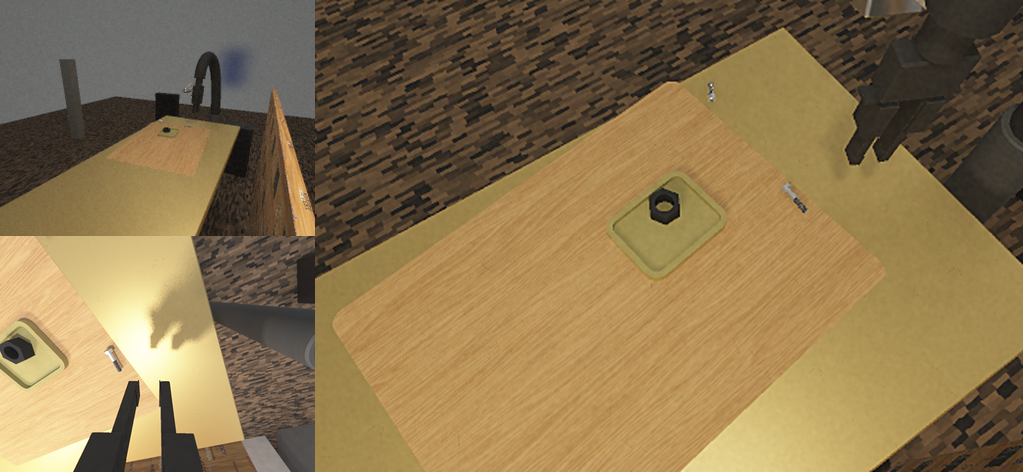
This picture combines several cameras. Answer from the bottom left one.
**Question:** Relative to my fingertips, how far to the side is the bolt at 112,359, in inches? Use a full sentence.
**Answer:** The TCP must translate sideways to align with the bolt at 112,359, by 2.7 in to the left.

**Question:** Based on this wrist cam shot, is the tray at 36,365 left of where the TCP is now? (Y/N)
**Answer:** Y.

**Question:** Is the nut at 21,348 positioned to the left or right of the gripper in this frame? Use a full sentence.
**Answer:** For alignment with the nut at 21,348, the direction of travel is left.

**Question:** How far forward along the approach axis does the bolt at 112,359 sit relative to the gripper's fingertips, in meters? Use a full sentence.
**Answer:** Along the gripper's pointing direction, the bolt at 112,359 lies ahead of the fingertips by 0.077 m.

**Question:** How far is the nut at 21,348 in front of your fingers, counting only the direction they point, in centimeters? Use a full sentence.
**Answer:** The axial distance from the jaws to the nut at 21,348 is 7.5 cm.

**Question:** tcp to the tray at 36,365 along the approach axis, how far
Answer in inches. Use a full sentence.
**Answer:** The forward offset of the tray at 36,365 from the gripper's fingertips along the approach axis is 3.7 in.

